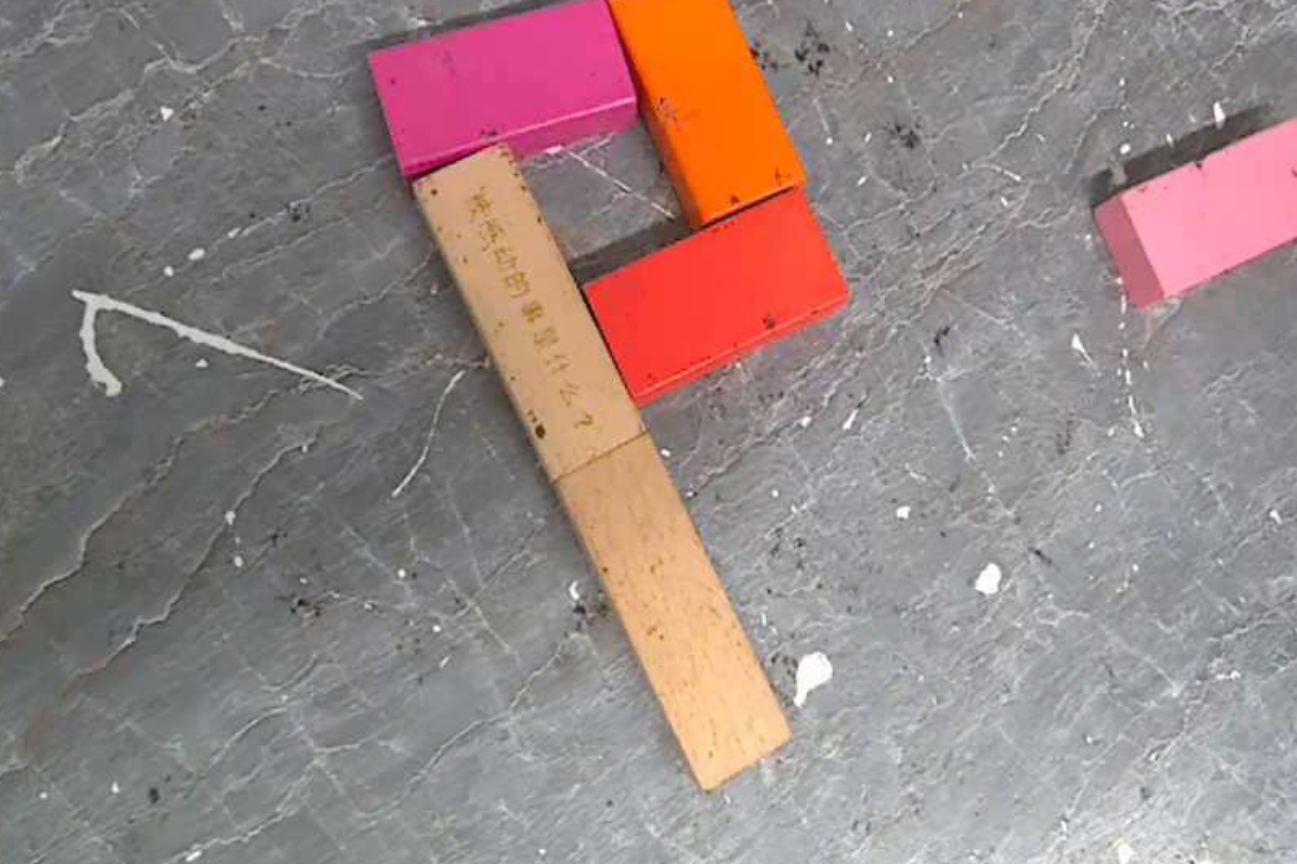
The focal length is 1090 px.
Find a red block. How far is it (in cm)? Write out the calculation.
Pixel: (732, 286)
Endpoints: (609, 348), (823, 242)
Apparent size = sqrt((823 - 609)**2 + (348 - 242)**2) = 239 px
Real size ~ 5.9 cm
Distance from the camera = focal length * real size / apparent size = 1090 * 5.9 / 239 = 26.9 cm
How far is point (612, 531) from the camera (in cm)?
25.2
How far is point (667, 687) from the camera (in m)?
0.249
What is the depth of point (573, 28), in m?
0.270
